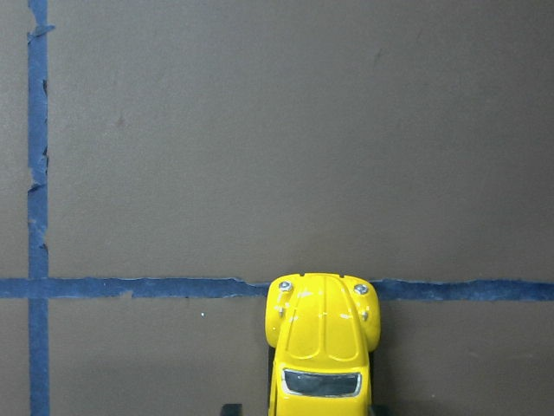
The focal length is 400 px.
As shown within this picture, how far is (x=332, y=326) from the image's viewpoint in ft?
0.473

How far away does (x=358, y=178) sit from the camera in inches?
7.21

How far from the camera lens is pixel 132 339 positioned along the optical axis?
0.190 metres

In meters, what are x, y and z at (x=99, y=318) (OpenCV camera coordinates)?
(-0.084, 0.051, 0.191)

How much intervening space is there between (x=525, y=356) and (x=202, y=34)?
0.207m

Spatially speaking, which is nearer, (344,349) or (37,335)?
(344,349)

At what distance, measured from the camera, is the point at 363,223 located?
0.183 meters

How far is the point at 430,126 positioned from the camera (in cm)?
18.1

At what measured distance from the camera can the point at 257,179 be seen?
186 mm

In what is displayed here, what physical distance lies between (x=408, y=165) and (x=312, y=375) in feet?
0.329

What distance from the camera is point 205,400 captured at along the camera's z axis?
18.7 centimetres

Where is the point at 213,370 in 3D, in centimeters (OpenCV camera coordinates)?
(-3.0, 7.4, 18.7)

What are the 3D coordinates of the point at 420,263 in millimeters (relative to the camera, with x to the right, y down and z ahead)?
(64, 24, 181)

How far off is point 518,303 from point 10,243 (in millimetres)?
237

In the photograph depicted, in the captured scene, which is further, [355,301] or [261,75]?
[261,75]

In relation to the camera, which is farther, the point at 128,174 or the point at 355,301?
the point at 128,174

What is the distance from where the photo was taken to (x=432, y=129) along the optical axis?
181mm

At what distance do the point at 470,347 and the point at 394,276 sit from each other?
45 mm

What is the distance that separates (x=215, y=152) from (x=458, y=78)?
115 millimetres

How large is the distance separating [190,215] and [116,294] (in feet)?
0.169

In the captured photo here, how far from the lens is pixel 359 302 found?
0.153 metres
